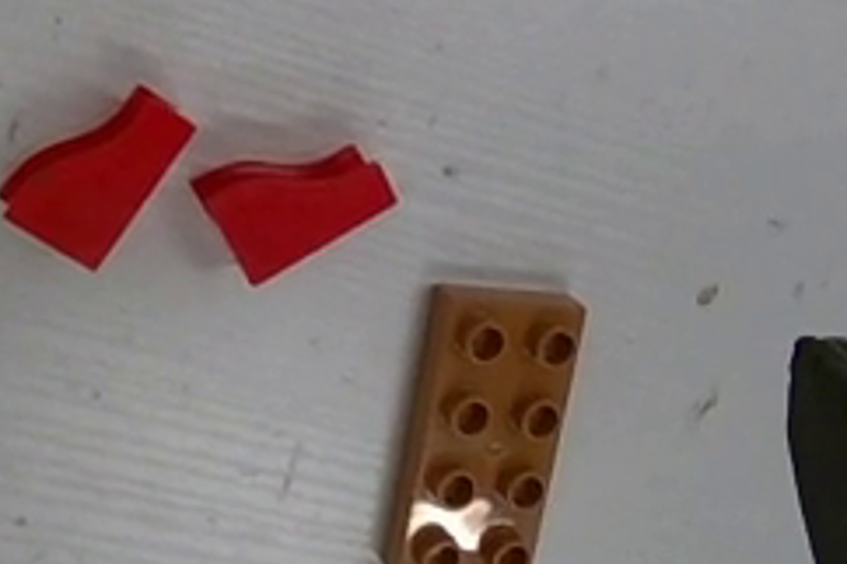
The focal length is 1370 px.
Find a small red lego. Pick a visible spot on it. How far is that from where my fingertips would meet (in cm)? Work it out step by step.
Where the fingertips would meet: pixel (372, 369), depth ≈ 14.9 cm
Small red lego: pixel (78, 190), depth ≈ 23.6 cm
Forward = object depth - fingertip depth = 23.6 - 14.9 = 8.7 cm
Right of the fingertips ≈ -5.4 cm
Down from the fingertips ≈ -2.1 cm
Total distance = √(forward² + right² + down²) = √(8.7² + (-5.4)² + (-2.1)²) = 10.5 cm
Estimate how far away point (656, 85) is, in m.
0.289
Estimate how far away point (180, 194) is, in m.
0.259
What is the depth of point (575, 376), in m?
0.300
